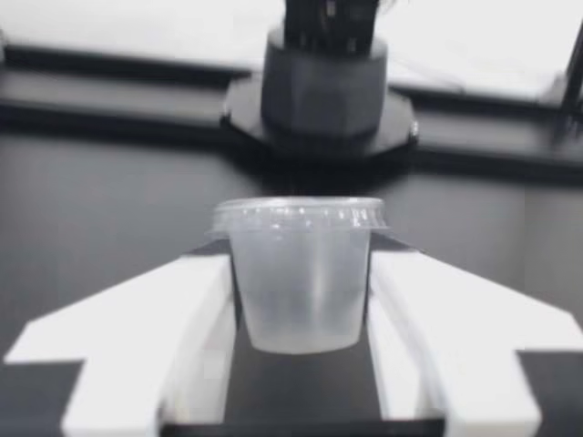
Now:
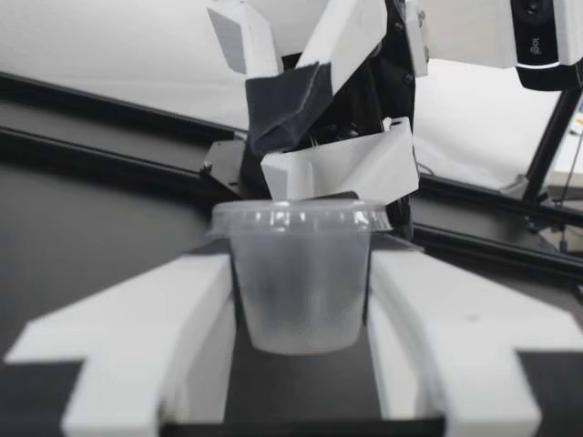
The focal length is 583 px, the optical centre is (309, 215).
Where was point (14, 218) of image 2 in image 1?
[45, 189]
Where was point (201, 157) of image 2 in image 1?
[221, 104]
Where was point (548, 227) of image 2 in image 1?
out of view
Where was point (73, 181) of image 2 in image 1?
[98, 145]
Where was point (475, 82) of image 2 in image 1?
out of view
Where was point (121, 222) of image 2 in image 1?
[149, 181]
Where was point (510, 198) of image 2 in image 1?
[548, 107]
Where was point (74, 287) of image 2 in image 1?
[110, 250]
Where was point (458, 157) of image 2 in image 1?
[490, 68]
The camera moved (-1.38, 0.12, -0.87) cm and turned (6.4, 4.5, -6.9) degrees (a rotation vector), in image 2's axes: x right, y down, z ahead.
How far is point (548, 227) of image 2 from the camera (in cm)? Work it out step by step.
Match in image 1: out of view, so can't triangulate
Depth ≈ 72.3 cm
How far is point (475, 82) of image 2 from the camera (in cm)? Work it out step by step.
Match in image 1: out of view, so can't triangulate
Depth ≈ 79.2 cm
